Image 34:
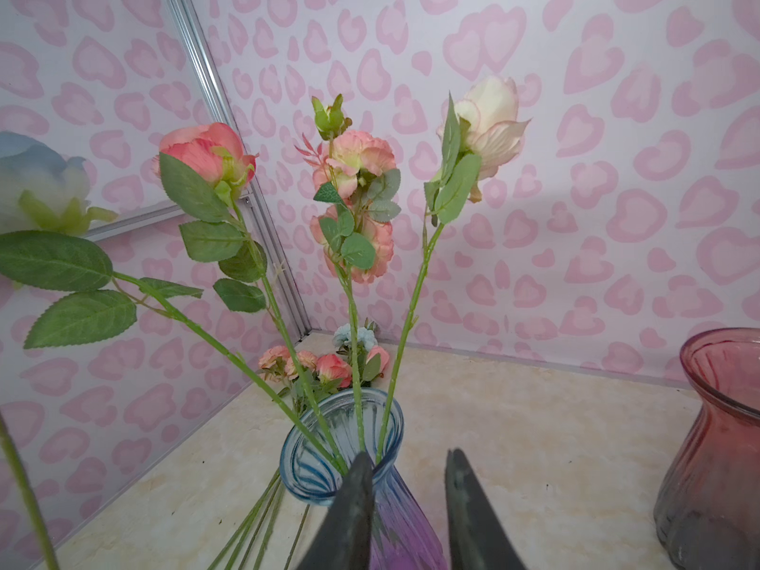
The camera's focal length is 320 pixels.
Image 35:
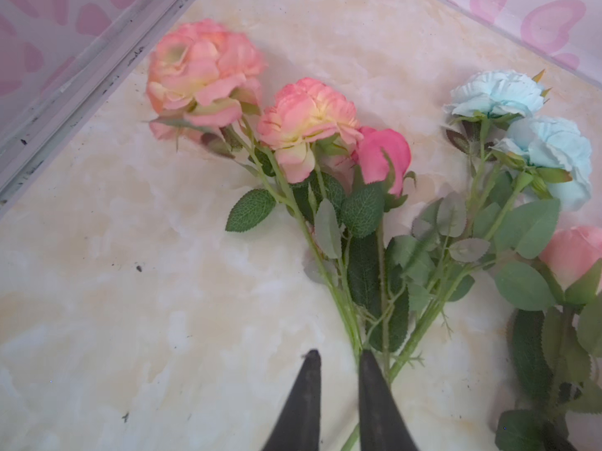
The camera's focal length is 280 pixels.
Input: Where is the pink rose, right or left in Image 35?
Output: right
